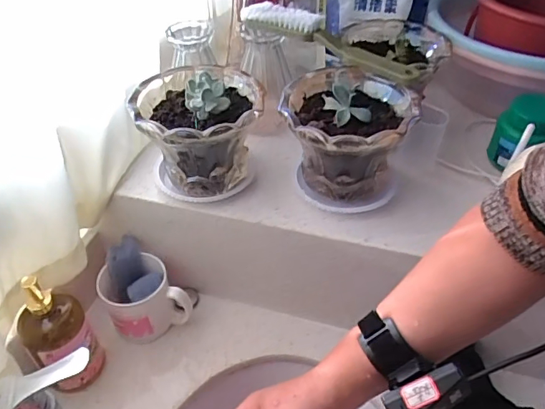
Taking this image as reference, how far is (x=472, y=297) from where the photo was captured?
406 mm

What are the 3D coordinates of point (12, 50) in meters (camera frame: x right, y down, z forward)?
(-0.478, -0.283, 0.893)

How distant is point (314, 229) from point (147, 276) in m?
0.250

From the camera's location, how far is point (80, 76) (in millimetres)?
1055

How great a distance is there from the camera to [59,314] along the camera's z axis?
0.578m

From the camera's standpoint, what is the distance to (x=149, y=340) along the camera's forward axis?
26.73 inches

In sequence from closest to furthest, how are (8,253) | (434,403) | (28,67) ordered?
1. (434,403)
2. (8,253)
3. (28,67)

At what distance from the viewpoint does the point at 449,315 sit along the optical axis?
412mm

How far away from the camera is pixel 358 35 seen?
0.699 metres

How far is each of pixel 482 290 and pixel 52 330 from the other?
1.511 ft

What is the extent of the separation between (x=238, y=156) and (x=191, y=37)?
199 mm

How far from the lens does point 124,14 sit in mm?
895

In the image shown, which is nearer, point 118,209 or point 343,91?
point 343,91

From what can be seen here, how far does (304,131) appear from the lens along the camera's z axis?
517 mm

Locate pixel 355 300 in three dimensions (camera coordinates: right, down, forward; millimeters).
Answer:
(107, 124, 625)

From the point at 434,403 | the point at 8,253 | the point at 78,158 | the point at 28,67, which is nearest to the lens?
the point at 434,403

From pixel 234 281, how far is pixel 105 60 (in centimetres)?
62.4

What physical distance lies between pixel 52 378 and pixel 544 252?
416 mm

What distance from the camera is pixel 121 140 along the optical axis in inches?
26.37

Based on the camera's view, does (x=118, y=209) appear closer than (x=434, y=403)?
No

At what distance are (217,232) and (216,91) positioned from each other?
18.2 centimetres

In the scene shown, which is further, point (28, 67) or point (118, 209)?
point (28, 67)

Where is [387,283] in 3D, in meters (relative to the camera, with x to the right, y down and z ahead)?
(0.139, 0.096, 0.584)
